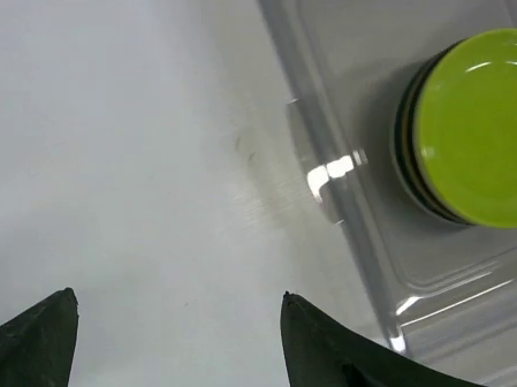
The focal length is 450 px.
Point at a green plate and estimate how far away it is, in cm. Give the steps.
Position in the image: (491, 111)
Endpoints: (490, 31), (490, 226)
Size in pixels = 226 - 31 = 195 px
Physical size ~ 14.5 cm
Distance = focal length * physical size / size in pixels = 450 * 14.5 / 195 = 33.5 cm
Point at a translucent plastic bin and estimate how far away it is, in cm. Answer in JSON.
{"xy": [449, 287], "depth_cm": 41.3}
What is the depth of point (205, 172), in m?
0.391
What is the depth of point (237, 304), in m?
0.401
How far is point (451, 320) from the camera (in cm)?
41.5
